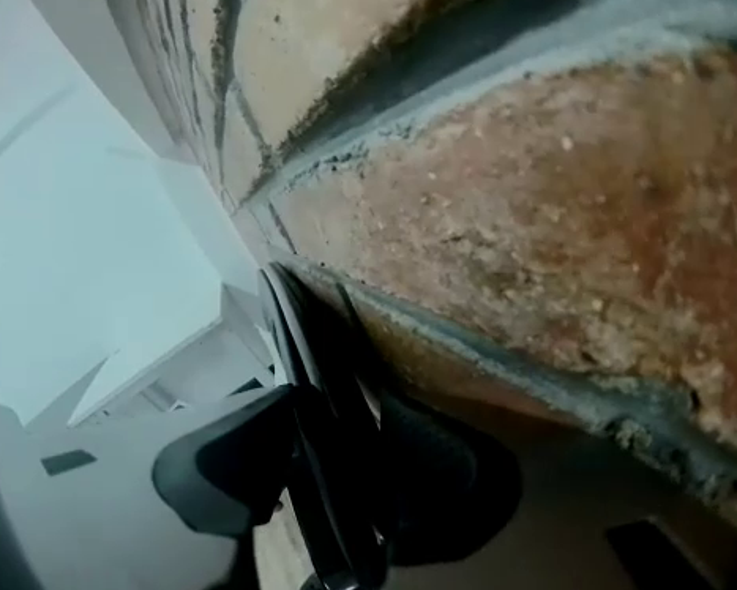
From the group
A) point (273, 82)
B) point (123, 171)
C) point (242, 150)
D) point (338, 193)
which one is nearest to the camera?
point (273, 82)

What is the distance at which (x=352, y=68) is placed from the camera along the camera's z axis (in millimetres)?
32

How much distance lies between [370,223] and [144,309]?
1336mm

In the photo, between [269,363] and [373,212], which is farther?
[269,363]

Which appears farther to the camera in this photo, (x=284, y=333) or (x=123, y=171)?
(x=123, y=171)

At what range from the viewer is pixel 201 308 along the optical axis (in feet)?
2.60

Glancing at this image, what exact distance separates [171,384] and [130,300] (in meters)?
0.56

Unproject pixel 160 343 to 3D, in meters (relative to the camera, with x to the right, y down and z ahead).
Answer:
(-0.746, 0.197, 0.671)

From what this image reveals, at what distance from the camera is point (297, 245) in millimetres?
132

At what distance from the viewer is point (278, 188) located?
114 mm

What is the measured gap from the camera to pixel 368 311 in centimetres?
10.3

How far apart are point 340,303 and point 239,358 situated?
1415 millimetres

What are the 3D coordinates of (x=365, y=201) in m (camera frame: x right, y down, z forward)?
(0.000, -0.024, 0.059)

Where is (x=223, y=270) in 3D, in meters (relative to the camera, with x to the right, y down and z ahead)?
(-0.688, -0.107, 0.997)

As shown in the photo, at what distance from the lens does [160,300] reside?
88.5cm

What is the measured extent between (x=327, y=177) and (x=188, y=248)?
1.15 m

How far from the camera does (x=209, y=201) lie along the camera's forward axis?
86.5 centimetres

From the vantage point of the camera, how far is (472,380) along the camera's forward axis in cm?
6.8

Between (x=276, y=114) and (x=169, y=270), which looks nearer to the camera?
(x=276, y=114)

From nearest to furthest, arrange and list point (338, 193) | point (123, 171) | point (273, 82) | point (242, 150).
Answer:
point (273, 82) < point (338, 193) < point (242, 150) < point (123, 171)

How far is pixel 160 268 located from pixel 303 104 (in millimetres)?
1235

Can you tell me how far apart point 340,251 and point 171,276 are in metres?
1.20

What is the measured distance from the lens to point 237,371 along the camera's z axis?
127.7 cm
